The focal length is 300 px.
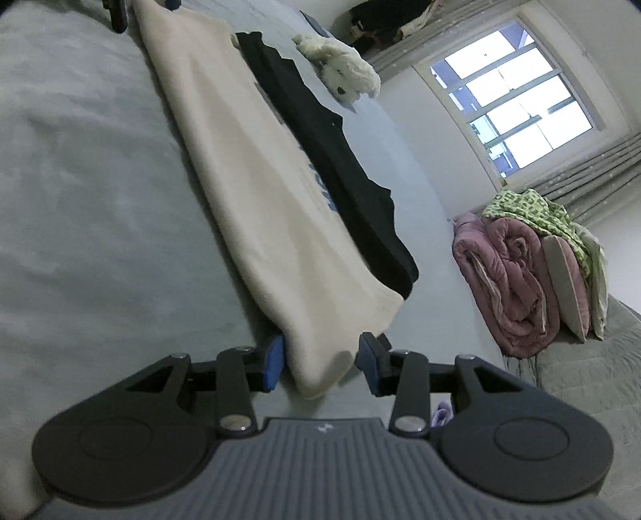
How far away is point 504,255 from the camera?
859 mm

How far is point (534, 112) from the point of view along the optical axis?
6.417ft

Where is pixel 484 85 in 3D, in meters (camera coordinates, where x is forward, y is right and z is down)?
(2.093, 1.519, -1.693)

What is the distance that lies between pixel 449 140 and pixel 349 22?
4.775ft

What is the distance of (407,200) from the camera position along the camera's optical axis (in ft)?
2.081

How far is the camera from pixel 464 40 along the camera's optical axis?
1950mm

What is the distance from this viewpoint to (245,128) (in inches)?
7.75

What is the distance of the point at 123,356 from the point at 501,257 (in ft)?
3.369

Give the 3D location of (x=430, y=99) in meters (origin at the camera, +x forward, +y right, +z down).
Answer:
(2.248, 0.975, -1.494)

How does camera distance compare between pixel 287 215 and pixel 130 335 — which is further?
pixel 287 215

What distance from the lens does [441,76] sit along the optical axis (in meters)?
2.222

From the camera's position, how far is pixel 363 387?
0.195 m

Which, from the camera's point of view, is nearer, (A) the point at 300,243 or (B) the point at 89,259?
(B) the point at 89,259

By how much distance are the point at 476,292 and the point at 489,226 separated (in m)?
0.238

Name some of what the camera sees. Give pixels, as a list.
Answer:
- window (517, 112)

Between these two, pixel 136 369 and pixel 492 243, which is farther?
pixel 492 243

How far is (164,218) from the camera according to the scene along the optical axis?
0.128 m

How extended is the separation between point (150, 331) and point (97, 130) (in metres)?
0.107
